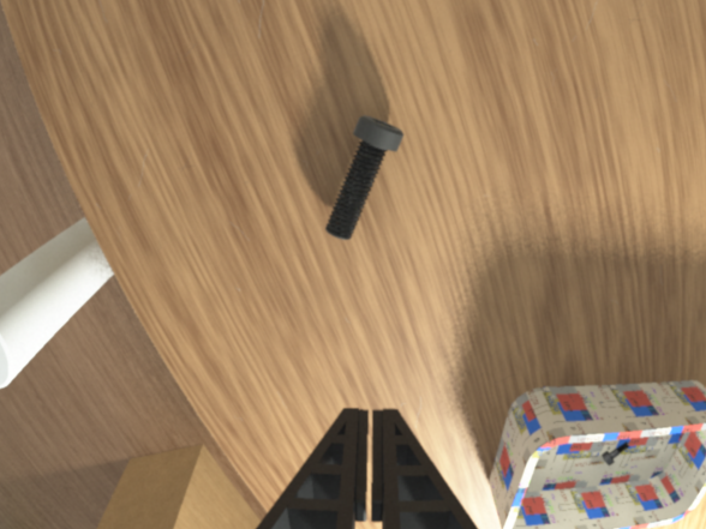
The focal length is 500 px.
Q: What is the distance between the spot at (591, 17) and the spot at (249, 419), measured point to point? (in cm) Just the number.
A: 42.7
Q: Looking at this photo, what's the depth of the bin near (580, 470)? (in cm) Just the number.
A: 45.2
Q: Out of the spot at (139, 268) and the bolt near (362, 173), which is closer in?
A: bolt near (362, 173)
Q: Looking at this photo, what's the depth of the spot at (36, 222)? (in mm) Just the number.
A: 1357
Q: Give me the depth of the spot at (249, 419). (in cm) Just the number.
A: 43.0
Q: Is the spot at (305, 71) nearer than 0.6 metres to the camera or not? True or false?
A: true
